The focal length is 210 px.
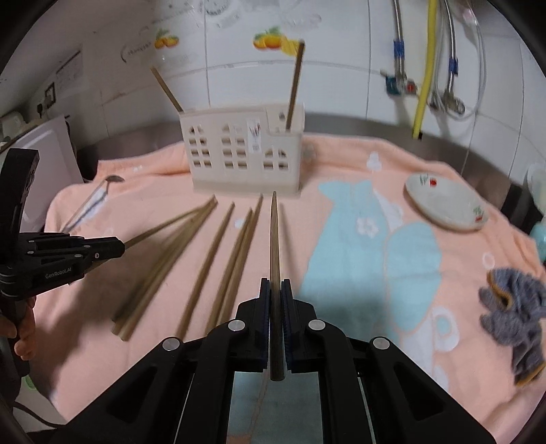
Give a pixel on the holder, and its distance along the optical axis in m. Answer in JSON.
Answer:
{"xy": [244, 150], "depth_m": 0.287}

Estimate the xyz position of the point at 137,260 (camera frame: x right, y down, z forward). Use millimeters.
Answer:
(-171, 36, 226)

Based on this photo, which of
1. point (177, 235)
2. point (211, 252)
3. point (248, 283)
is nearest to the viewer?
point (248, 283)

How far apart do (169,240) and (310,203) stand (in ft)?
0.690

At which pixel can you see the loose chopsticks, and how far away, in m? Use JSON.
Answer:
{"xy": [208, 265], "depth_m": 0.221}

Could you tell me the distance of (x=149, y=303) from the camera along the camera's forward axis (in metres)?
0.182

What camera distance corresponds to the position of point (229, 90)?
13.88 inches

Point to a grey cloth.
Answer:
(514, 314)

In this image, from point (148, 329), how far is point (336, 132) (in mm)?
433

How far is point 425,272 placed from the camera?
7.85 inches

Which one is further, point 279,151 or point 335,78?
point 335,78

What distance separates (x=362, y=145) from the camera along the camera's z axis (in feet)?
1.218

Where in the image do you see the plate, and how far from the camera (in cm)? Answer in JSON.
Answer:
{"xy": [447, 201], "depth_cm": 30.3}

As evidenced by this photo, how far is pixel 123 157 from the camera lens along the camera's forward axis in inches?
16.82

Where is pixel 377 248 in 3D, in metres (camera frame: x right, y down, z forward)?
(0.131, 0.020, 0.238)

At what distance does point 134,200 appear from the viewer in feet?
1.111

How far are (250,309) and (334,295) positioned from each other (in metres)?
0.127

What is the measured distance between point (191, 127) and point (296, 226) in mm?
218

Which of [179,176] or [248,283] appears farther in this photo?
[179,176]

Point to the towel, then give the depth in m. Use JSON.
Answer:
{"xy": [341, 163], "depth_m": 0.397}

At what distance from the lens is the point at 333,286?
0.199 metres

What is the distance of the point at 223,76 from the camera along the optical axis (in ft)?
1.087
